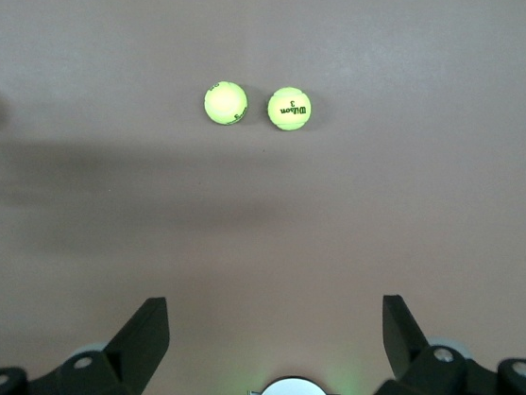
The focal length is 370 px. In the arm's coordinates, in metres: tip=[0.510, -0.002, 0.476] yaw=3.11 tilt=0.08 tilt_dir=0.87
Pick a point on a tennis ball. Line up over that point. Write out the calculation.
Tennis ball: pixel (290, 107)
Where the gripper would land: (303, 155)
Gap right in the picture ≈ -0.018 m
Gap up in the picture ≈ 0.083 m
Picture right, in the arm's axes = (cos(yaw), sin(yaw)) = (cos(3.11), sin(3.11)) = (-1.000, 0.032)
Picture up, in the arm's axes = (-sin(yaw), cos(yaw)) = (-0.032, -1.000)
Move = gap right × picture right + gap up × picture up = -0.018 × (-1.000, 0.032) + 0.083 × (-0.032, -1.000) = (0.015, -0.084) m
Goal = tip + move = (0.510, -0.002) + (0.015, -0.084) = (0.525, -0.086) m
Distance to move = √(0.015² + (-0.084)²) = 0.085 m
Lined up before moving (within 0.02 m)? 0.085 ≥ 0.02, so no
